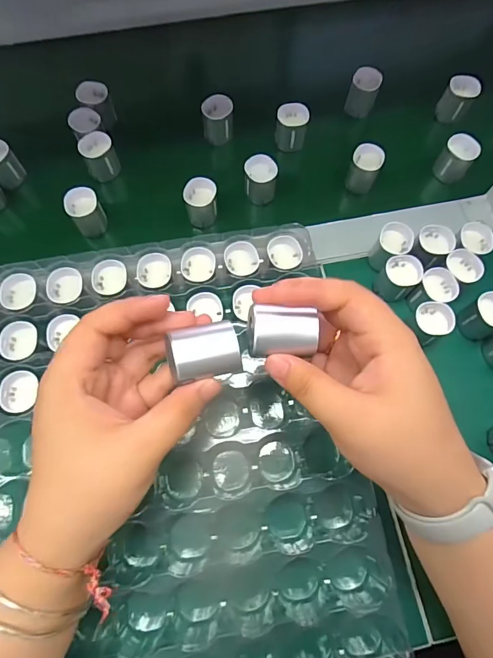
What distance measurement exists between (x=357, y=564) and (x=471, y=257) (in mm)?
261

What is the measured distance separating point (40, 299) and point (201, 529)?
0.22 metres

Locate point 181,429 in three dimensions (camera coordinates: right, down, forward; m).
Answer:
(-0.034, 0.053, 0.222)

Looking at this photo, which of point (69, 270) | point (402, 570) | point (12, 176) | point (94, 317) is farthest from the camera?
point (12, 176)

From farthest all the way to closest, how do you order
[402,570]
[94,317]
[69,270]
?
1. [69,270]
2. [402,570]
3. [94,317]

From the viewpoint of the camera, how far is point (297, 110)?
0.41m

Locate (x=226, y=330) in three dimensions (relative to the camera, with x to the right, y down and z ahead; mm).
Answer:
(-11, 1, 230)

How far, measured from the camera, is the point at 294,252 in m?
0.36

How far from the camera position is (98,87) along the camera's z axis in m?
0.42

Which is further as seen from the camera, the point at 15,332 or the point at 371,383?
the point at 15,332

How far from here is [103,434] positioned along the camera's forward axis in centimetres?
20.4

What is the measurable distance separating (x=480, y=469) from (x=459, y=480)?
0.02 m

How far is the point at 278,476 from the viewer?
0.32m

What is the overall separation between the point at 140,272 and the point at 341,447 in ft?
0.70

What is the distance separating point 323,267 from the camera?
1.251 ft

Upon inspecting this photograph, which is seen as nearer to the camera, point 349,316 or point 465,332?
point 349,316

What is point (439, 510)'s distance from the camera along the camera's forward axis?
0.22m

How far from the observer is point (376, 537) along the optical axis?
305mm

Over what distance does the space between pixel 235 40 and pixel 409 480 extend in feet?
3.41

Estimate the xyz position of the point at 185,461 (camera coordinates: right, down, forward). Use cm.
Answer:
(-4.9, 10.7, 33.7)

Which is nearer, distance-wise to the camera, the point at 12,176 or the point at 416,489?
the point at 416,489

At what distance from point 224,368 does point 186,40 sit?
1.00 m

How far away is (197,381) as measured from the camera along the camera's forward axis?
22.9 cm
